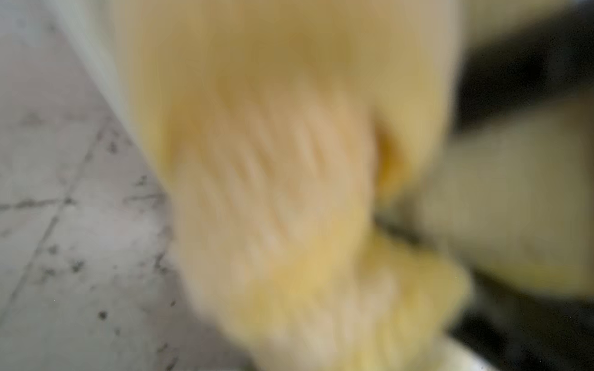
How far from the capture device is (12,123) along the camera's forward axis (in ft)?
0.155

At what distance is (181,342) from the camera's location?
6.9 cm

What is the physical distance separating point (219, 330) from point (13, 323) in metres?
0.039

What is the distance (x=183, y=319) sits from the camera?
6.8cm

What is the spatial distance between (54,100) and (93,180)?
13 mm

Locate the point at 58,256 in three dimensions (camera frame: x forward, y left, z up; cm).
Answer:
(5.3, 4.1, -1.2)

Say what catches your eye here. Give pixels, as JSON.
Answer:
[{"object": "bunched pale yellow cloth", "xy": [292, 167]}]

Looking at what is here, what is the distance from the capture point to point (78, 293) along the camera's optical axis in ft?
0.181

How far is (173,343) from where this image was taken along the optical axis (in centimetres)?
6.7

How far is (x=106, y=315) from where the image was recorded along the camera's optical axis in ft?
0.191

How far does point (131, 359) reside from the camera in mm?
62

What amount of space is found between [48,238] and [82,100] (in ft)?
0.075

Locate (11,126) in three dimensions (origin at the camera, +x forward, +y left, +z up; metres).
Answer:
(0.047, 0.044, 0.008)

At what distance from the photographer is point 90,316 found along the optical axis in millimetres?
56
